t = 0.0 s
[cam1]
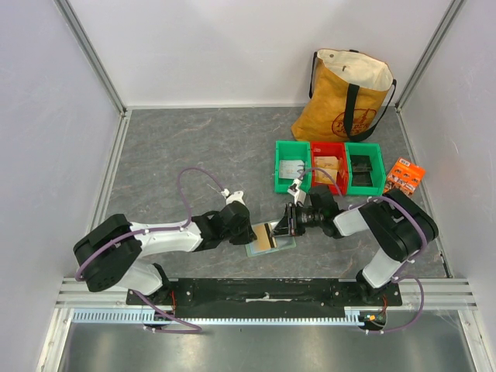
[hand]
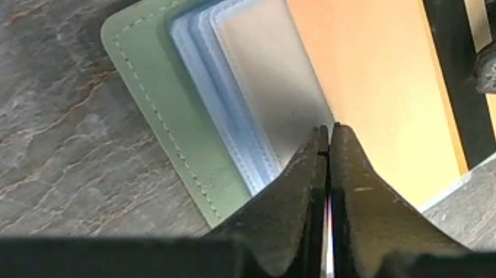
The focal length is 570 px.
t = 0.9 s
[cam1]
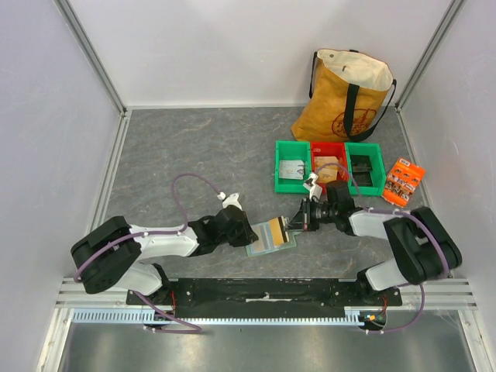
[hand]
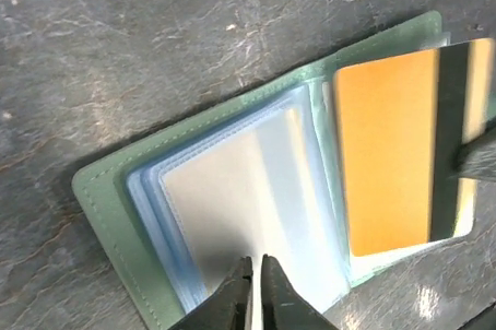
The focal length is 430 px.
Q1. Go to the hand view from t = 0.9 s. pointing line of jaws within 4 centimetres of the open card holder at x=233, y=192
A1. yes

